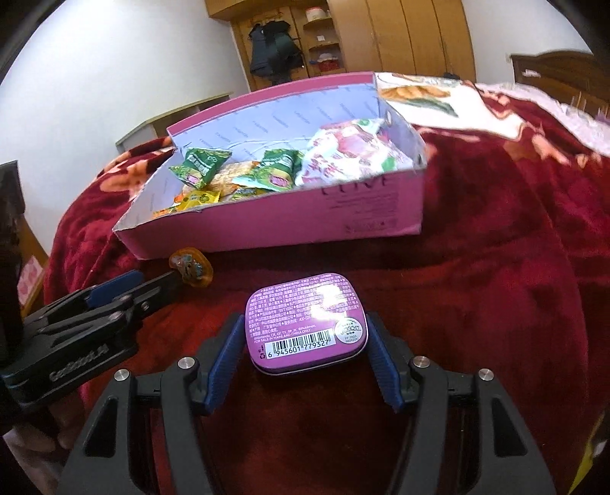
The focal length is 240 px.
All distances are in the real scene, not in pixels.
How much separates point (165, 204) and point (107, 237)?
96mm

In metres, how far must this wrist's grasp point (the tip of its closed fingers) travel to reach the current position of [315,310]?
0.02

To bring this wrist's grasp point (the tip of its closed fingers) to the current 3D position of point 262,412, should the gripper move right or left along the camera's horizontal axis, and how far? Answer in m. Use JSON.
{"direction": "left", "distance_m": 0.022}

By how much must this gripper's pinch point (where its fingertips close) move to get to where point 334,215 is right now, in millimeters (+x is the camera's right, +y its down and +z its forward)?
(16, -61, 13)

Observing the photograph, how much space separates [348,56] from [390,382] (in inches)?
117.18

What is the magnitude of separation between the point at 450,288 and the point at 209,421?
0.15 m

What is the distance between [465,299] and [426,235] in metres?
0.06

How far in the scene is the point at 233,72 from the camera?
7.645 ft

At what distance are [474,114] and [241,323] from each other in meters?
0.60

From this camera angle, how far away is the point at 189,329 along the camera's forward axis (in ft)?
0.50

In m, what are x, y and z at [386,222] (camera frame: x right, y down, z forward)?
(0.052, -0.022, 0.144)

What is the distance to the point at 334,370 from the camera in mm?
102

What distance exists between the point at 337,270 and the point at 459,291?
8.0cm

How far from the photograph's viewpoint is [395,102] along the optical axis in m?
0.47

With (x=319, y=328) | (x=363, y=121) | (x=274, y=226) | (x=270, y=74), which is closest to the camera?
(x=319, y=328)

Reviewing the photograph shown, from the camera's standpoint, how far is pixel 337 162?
0.16 m

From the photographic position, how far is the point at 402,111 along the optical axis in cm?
40.6

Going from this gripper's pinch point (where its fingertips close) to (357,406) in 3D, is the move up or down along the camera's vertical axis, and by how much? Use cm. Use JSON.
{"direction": "down", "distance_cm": 3.0}

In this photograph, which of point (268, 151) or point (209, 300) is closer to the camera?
point (209, 300)

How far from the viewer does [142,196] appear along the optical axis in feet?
0.72

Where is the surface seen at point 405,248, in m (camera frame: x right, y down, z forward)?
(0.067, -0.005, 0.148)

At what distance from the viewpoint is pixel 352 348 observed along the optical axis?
95mm

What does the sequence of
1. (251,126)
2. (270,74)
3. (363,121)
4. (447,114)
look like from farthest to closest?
(270,74)
(447,114)
(251,126)
(363,121)

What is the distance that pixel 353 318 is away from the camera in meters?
0.10

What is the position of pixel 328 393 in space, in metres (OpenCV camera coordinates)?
(0.010, 0.064, 0.095)

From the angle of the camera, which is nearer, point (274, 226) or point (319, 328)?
point (319, 328)
